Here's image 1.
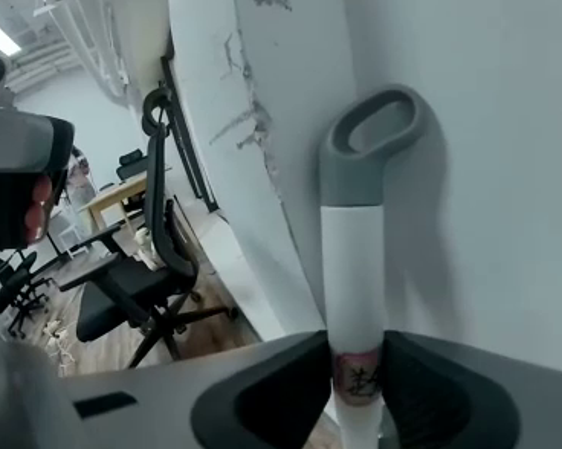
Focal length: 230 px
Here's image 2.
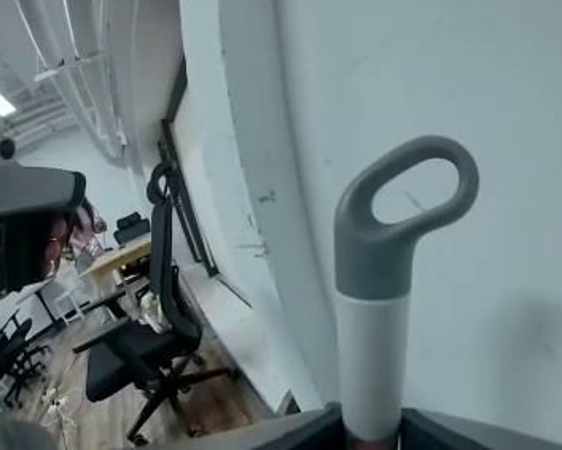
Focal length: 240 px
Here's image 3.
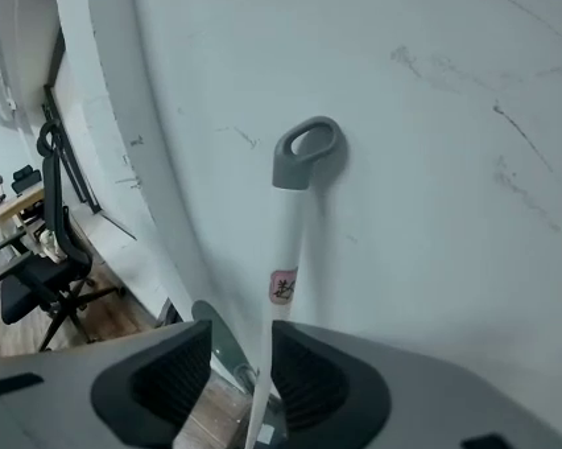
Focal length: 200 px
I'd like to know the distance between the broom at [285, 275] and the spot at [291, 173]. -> 6.7 cm
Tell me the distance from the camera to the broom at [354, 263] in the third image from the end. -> 8.2 cm
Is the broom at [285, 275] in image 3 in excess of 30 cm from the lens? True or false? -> false
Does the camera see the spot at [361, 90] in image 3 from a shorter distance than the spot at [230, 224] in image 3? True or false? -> true
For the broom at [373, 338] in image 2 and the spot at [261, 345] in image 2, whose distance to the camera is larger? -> the spot at [261, 345] in image 2
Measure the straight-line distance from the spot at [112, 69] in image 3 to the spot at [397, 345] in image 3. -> 35.7 cm
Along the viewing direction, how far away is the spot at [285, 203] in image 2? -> 20.0 cm
